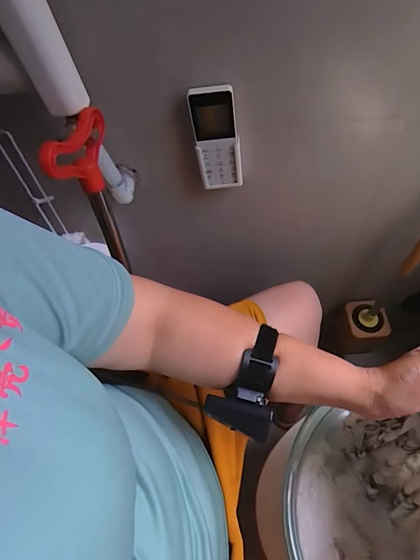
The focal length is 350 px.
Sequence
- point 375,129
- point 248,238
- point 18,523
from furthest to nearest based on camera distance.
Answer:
1. point 248,238
2. point 375,129
3. point 18,523

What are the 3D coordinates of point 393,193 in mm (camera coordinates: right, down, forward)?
(314, -148, 569)

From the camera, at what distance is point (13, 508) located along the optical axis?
177 millimetres

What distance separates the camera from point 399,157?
52.0cm

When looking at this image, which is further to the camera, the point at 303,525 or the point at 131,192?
the point at 131,192

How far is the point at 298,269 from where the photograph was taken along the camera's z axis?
74.6cm

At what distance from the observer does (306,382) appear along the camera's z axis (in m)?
0.332

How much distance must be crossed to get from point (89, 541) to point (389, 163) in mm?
584

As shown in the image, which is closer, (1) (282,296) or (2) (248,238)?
(1) (282,296)

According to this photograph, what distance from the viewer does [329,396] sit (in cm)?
33.2

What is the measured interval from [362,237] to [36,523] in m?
0.642

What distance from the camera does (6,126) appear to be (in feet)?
1.480

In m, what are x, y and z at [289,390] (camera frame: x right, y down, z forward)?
(0.081, 0.110, 0.342)

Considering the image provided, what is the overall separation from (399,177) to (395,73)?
0.177 metres

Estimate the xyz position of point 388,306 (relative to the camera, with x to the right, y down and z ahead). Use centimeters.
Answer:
(46.3, 6.7, 86.1)

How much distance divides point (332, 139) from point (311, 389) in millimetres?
362

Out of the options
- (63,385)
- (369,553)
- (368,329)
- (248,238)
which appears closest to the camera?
(63,385)

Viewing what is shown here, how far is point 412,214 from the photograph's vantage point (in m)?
0.595

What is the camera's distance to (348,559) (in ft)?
1.303

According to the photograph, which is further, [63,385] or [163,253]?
[163,253]

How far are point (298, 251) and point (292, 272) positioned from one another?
0.212ft

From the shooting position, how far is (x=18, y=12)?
313 mm

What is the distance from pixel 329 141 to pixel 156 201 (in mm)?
292
